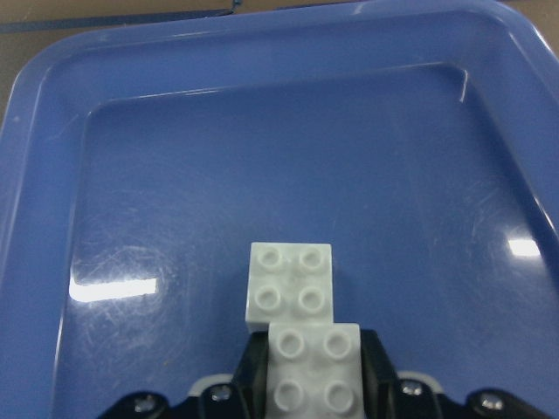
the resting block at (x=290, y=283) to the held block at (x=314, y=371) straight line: 1.3 in
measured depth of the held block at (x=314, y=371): 5.3 in
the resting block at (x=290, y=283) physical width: 1.2 in
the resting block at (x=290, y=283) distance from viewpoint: 6.0 in
